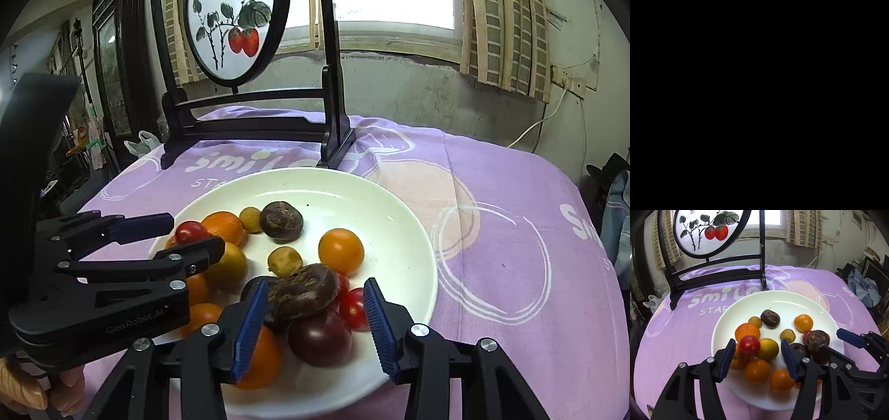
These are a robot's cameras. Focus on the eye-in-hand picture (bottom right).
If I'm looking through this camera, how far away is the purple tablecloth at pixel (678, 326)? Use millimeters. Close to 211mm.
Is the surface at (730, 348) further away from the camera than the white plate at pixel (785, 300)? nope
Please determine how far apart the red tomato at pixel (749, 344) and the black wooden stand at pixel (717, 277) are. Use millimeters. Somewhere around 271mm.
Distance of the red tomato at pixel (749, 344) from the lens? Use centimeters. Looks like 11.9cm.
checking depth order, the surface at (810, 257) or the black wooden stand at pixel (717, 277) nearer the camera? Looks like the black wooden stand at pixel (717, 277).
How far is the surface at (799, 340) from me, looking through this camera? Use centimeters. About 18.4cm from the camera.
